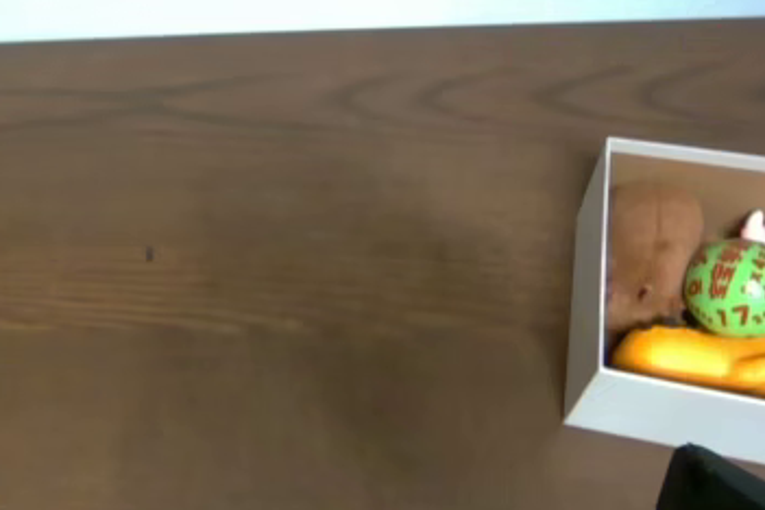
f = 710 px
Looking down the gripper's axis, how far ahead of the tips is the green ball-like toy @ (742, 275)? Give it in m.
Roughly 0.315 m
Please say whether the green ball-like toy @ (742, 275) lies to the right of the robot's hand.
Yes
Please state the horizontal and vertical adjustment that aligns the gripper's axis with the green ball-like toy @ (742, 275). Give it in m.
Right by 0.273 m; down by 0.145 m
